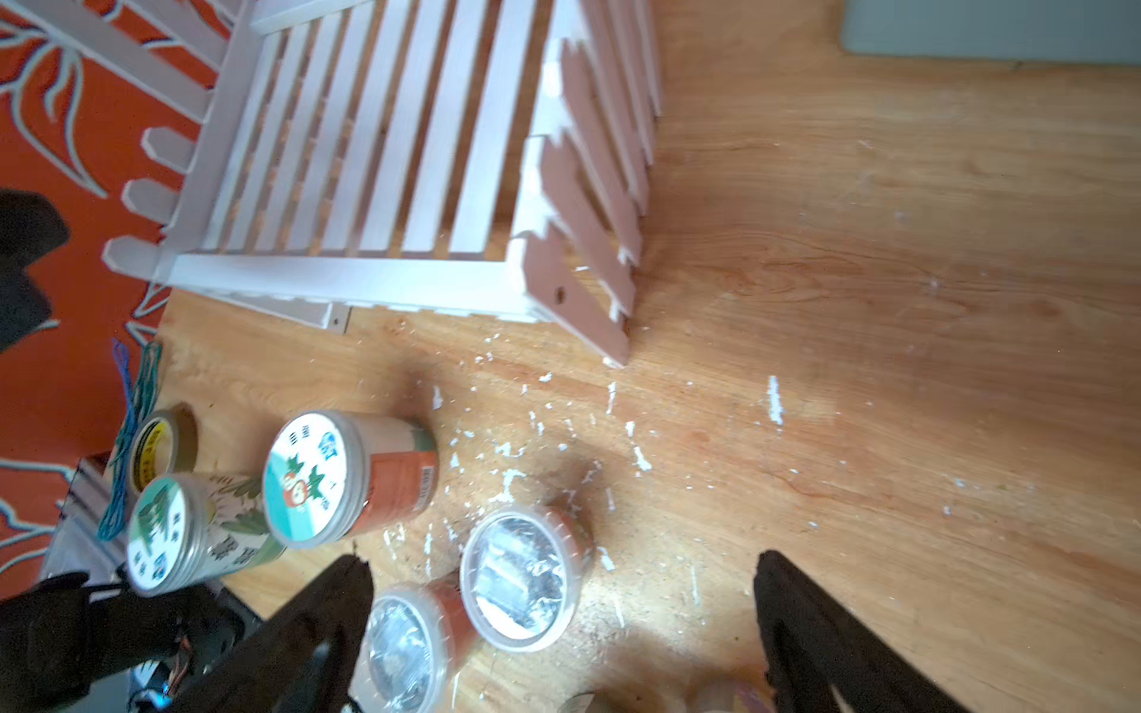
Looking at the carrot-label jar at <350, 466>, how wide is it in m? No need to be exact. Return JSON. -> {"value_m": 0.08}
Say the depth of the carrot-label jar at <350, 466>. Measure in m. No need to be exact. Return JSON. -> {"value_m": 0.25}
